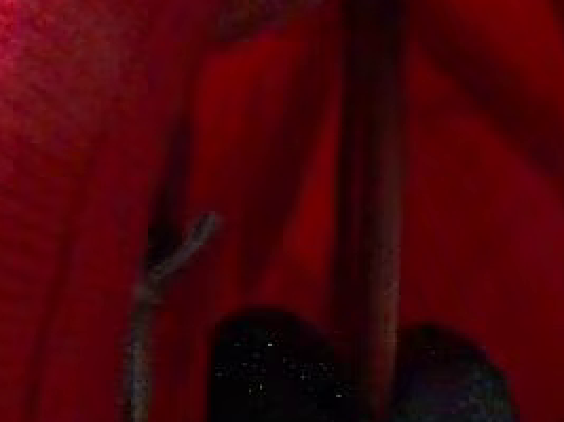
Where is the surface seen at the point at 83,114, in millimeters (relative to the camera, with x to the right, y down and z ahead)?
(-14, -7, 60)

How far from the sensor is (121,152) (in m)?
0.062

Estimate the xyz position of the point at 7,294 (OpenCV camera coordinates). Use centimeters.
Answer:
(-1.8, 0.6, 5.7)

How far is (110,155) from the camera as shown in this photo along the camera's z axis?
0.062 metres

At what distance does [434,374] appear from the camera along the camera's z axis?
0.081 metres

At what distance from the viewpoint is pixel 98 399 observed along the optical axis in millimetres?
61

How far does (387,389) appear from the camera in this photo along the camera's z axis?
0.269ft

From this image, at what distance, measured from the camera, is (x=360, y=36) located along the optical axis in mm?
103

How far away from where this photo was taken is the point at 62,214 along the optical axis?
5.9cm

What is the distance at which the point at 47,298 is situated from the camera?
0.059 metres

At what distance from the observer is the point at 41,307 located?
0.191 feet

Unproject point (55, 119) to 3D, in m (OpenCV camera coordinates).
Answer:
(-0.015, -0.006, 0.058)
